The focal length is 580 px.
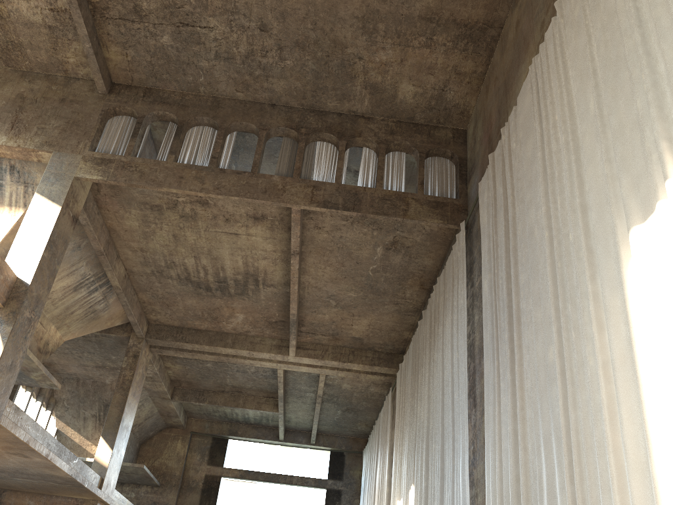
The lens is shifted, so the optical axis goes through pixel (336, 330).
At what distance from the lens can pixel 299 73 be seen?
1219cm

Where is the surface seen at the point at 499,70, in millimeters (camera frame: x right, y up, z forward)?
(3039, 4835, 10749)

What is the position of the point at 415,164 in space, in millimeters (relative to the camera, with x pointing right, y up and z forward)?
(2325, 4887, 16954)

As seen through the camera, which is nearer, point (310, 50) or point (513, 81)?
point (513, 81)

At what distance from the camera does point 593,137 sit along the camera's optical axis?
19.6 feet

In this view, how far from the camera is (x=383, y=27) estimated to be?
11.1m

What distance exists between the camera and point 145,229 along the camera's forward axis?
13850 mm

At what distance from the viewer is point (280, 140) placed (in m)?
16.6

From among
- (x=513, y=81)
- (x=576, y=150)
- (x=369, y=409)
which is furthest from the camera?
(x=369, y=409)

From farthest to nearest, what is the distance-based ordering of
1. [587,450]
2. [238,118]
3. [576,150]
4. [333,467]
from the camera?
[333,467] → [238,118] → [576,150] → [587,450]

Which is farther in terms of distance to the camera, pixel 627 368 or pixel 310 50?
pixel 310 50

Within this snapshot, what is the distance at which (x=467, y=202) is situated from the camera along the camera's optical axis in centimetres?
1205

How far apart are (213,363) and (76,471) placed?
760 centimetres

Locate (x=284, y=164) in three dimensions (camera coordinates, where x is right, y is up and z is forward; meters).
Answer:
(-1.12, 3.60, 12.55)

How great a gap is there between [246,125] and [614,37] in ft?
28.0

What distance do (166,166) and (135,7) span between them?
2992 millimetres

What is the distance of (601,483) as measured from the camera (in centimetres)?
488

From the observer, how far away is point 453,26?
431 inches

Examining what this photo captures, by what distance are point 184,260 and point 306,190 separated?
4625mm

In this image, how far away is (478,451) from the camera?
9.17 m

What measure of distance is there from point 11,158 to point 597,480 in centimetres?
1252

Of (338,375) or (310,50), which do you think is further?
(338,375)

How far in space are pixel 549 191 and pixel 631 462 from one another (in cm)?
364
